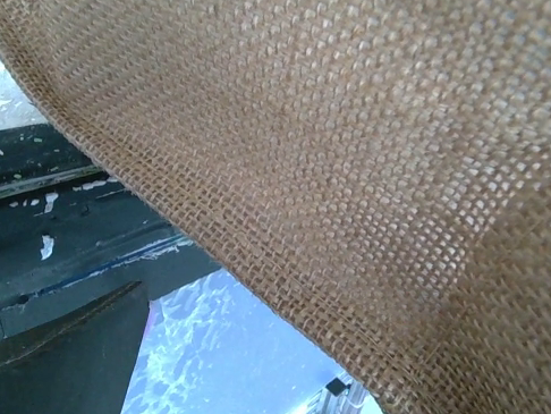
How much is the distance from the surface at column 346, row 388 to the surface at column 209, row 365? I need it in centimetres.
~43.0 cm
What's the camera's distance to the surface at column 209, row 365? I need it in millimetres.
The surface at column 209, row 365 sits about 434 mm away.
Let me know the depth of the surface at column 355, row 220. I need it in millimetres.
The camera is 85 mm from the surface at column 355, row 220.
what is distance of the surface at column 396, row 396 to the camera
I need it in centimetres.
That's 8.3 cm.
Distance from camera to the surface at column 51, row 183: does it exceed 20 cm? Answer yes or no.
yes
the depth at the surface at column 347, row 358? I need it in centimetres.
Looks like 8.7 cm.
